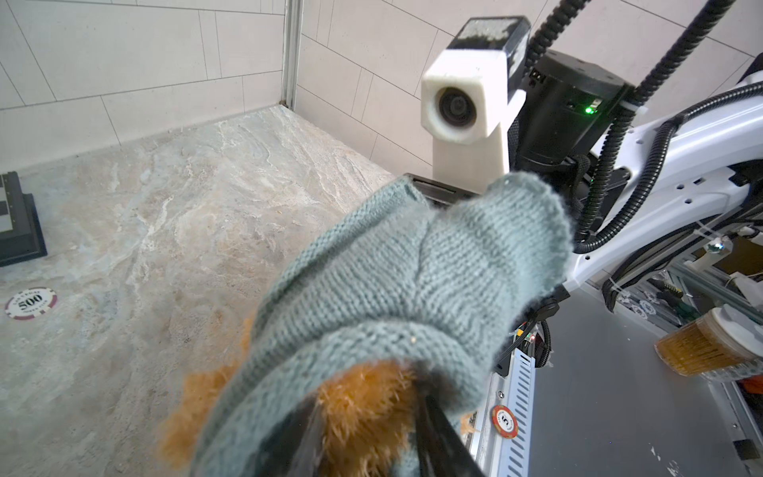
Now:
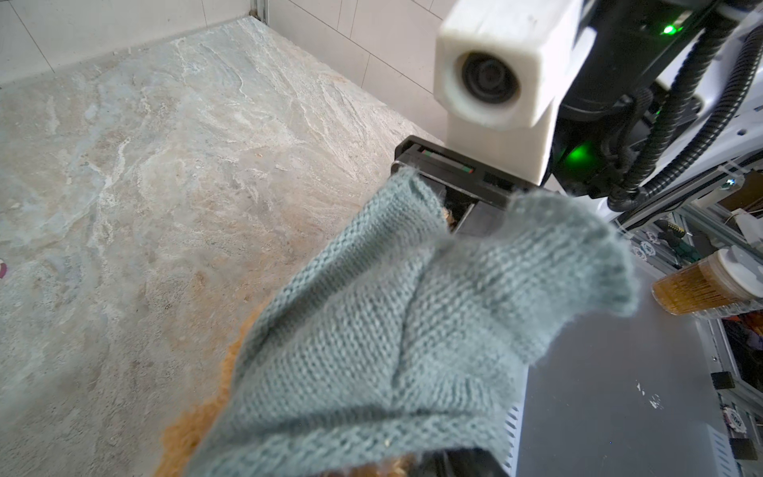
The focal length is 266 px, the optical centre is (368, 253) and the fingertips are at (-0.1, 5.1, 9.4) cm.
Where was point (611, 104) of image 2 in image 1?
[559, 161]
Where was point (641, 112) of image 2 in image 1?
[582, 174]
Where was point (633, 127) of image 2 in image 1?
[578, 185]
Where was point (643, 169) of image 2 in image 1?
[588, 219]
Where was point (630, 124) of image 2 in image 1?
[575, 181]
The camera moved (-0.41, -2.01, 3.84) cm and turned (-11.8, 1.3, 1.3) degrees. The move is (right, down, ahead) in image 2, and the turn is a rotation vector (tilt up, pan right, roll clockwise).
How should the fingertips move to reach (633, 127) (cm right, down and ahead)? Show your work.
In image 1: (578, 185)
Lens distortion: small
Corrected for the turn = (578, 185) rotated by (11.8, -1.3, -1.3) degrees = (582, 119)
Disparity in x = 582 - 633 = -51 px
Pixels from centre = 582 - 368 = 214 px
Depth = (focal length * move right - pixels from centre * move ahead) / disparity = (266 * (-0.41) - 214 * 3.84) / (-51) = (-109.06 - 821.76) / (-51) = -930.82 / (-51) = 18.3 cm
Right of the camera ≈ 18.3 cm
Down from the camera ≈ -8.1 cm
Offset = (right, down, depth) - fingertips = (18.3, -8.1, 18.3) - (-0.1, 5.1, 9.4) = (18.4, -13.2, 8.9) cm
Between the fingers? no
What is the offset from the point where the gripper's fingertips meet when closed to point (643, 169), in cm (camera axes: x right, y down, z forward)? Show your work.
In image 1: (588, 219)
Lens distortion: small
Corrected for the turn = (588, 219) rotated by (11.8, -1.3, -1.3) degrees = (587, 157)
Disparity in x = 587 - 643 = -56 px
Pixels from centre = 587 - 368 = 219 px
Depth = (focal length * move right - pixels from centre * move ahead) / disparity = (266 * (-0.41) - 219 * 3.84) / (-56) = (-109.06 - 840.96) / (-56) = -950.02 / (-56) = 17.0 cm
Right of the camera ≈ 17.7 cm
Down from the camera ≈ -5.0 cm
Offset = (right, down, depth) - fingertips = (17.7, -5.0, 17.0) - (-0.1, 5.1, 9.4) = (17.8, -10.1, 7.6) cm
Between the fingers? no
